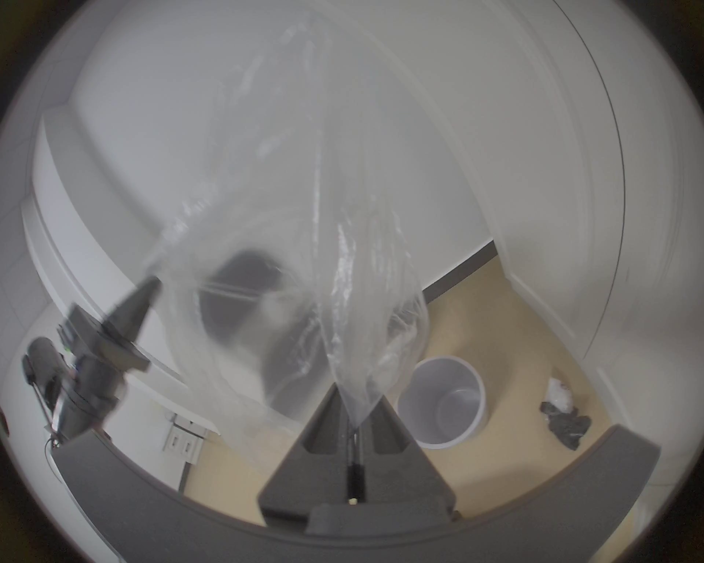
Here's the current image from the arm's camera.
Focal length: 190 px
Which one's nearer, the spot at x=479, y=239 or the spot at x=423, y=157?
the spot at x=423, y=157
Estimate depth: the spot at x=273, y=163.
22.1 in
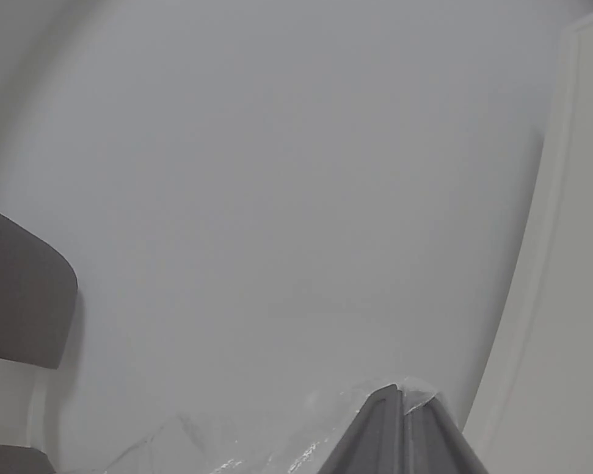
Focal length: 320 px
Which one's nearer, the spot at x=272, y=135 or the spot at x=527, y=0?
the spot at x=272, y=135
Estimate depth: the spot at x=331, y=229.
25.4 in
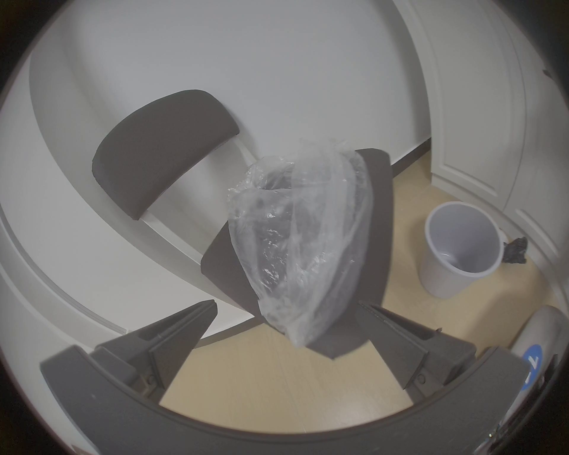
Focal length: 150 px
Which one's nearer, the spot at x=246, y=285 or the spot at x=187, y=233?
the spot at x=246, y=285
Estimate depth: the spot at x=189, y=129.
11.8 in
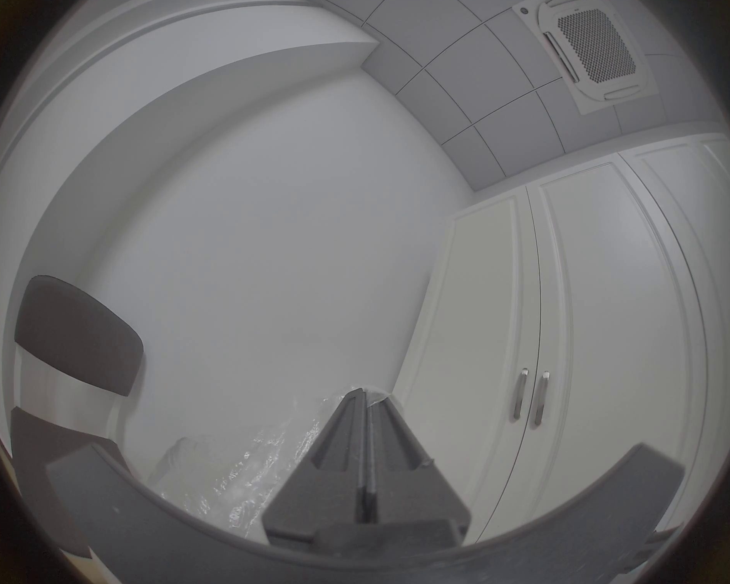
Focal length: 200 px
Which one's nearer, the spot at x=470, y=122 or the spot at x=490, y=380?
the spot at x=490, y=380
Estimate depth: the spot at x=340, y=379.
28.5 in
